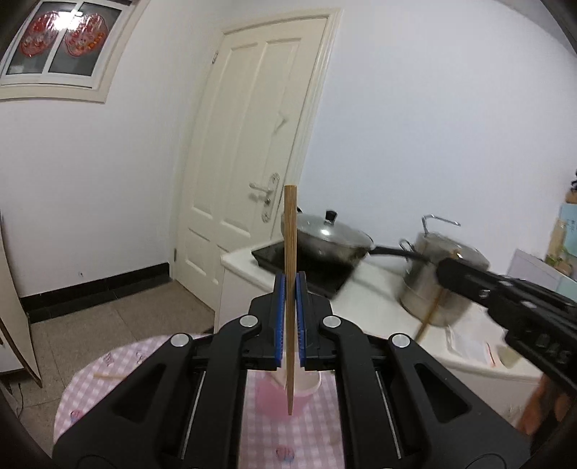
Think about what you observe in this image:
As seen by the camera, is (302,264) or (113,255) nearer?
(302,264)

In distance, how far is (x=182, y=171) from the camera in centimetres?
148.0

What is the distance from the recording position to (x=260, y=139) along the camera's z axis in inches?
44.58

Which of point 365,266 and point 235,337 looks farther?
point 365,266

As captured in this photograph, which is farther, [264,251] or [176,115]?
[176,115]

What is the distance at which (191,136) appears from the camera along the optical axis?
140.2 centimetres

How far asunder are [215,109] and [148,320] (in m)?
1.47

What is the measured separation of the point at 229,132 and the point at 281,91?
40.4 centimetres

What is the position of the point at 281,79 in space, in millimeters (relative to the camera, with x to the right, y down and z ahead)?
(-49, -788, 1037)

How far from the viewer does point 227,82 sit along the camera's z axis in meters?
1.21

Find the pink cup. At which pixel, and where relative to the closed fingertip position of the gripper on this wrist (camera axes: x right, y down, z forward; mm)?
(281, 392), offset (-11, 191, 102)

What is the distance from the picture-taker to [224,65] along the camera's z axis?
3.958 feet

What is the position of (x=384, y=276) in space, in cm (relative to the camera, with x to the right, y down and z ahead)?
(38.7, 21.7, 83.8)

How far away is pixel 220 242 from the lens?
4.474 ft

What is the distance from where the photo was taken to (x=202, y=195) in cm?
139.9

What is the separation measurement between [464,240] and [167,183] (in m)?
1.80

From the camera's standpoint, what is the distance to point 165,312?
129.5 cm

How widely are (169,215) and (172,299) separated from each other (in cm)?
65.2
